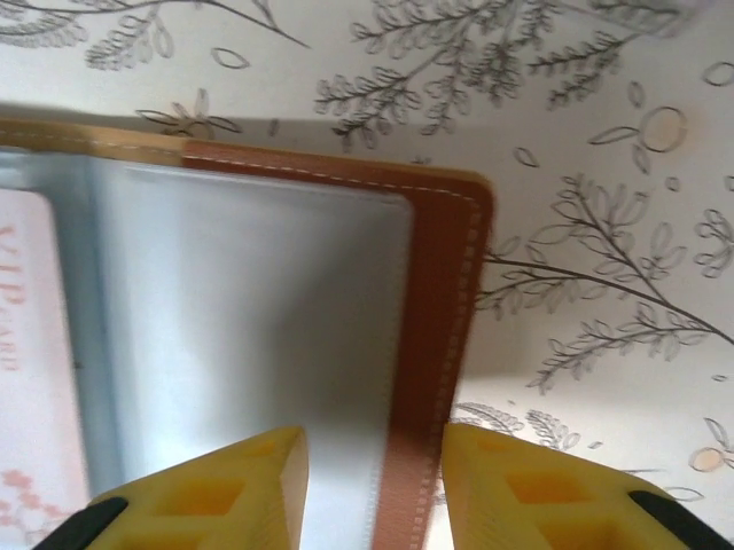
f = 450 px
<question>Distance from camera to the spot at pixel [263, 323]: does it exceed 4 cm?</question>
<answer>yes</answer>
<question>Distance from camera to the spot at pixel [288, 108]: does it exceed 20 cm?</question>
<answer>no</answer>
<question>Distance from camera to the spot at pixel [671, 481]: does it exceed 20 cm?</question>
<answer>no</answer>
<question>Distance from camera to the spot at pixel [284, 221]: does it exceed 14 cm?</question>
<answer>no</answer>
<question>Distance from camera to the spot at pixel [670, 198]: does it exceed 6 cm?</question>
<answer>yes</answer>
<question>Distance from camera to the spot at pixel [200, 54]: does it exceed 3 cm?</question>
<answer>yes</answer>
